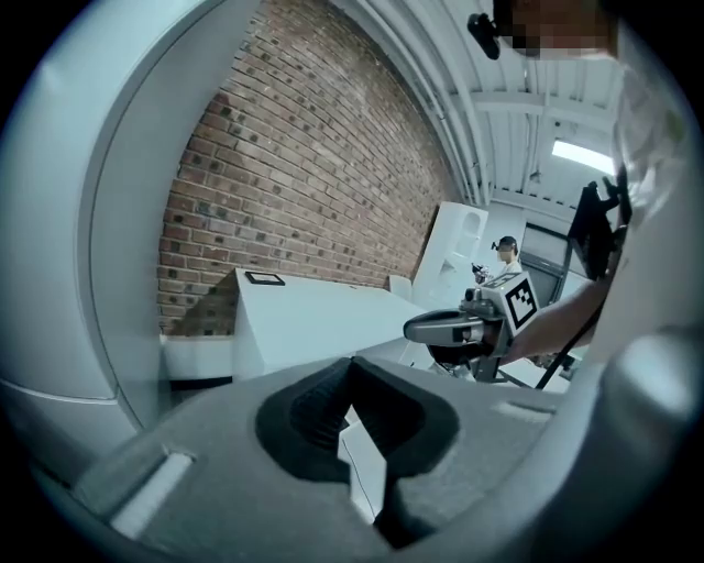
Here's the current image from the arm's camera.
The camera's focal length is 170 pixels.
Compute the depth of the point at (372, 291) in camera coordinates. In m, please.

1.151 m

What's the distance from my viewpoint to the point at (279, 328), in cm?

43.2 cm

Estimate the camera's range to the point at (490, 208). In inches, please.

78.8 in

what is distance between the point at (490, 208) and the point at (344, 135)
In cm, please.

263.9 cm

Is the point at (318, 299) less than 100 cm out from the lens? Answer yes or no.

yes

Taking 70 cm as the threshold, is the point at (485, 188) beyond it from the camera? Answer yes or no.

yes

